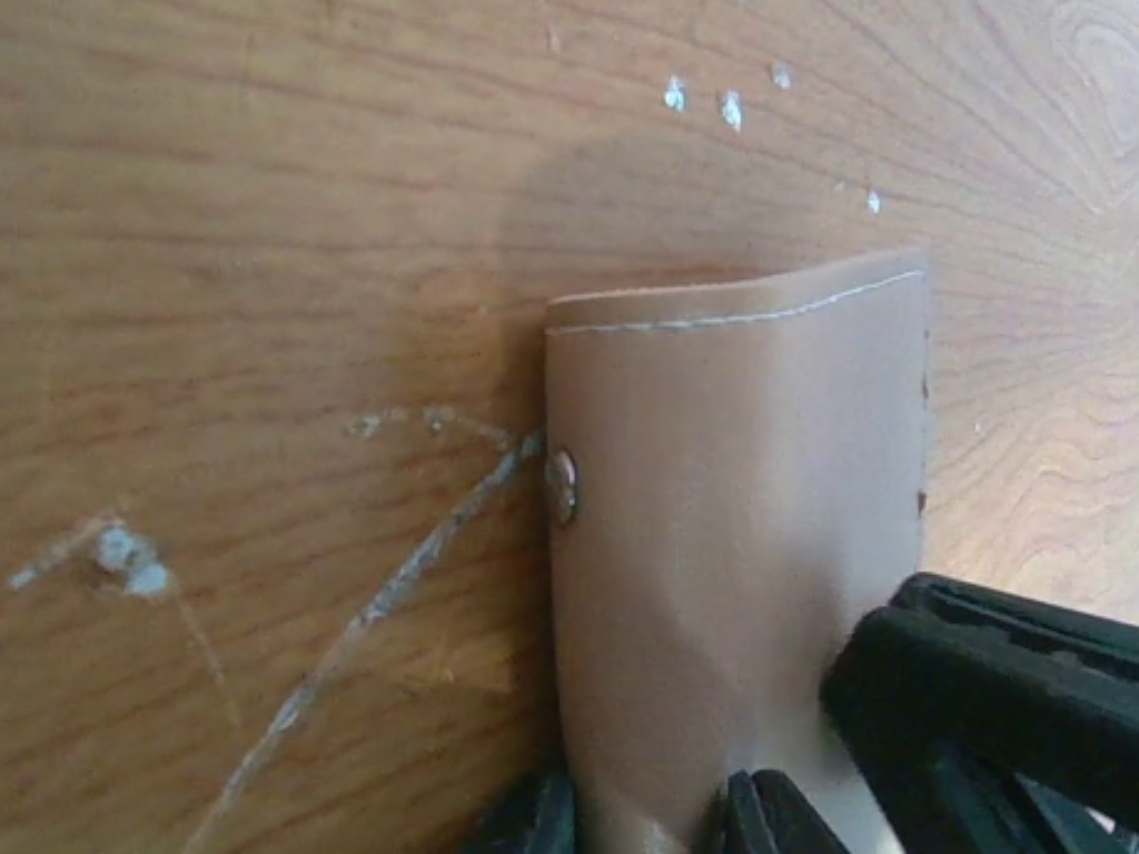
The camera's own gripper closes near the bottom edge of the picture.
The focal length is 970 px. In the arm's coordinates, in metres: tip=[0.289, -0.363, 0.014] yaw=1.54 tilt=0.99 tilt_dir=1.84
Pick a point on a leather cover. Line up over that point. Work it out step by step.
Leather cover: at (741, 424)
Going straight down, the gripper lands at: (644, 832)
Offset right in the image ≈ 0.003 m
Offset up in the image ≈ 0.040 m
Image right, in the arm's axes = (cos(yaw), sin(yaw)) = (cos(1.54), sin(1.54)) = (0.031, 1.000)
Image up, in the arm's axes = (-sin(yaw), cos(yaw)) = (-1.000, 0.031)
Move = offset right × image right + offset up × image up = 0.003 × (0.031, 1.000) + 0.040 × (-1.000, 0.031) = (-0.040, 0.004) m
Target = tip + move = (0.289, -0.363) + (-0.040, 0.004) = (0.249, -0.359) m
Length of the move = √((-0.040)² + 0.004²) = 0.040 m
Lined up before moving (within 0.02 m)? 0.040 ≥ 0.02, so no
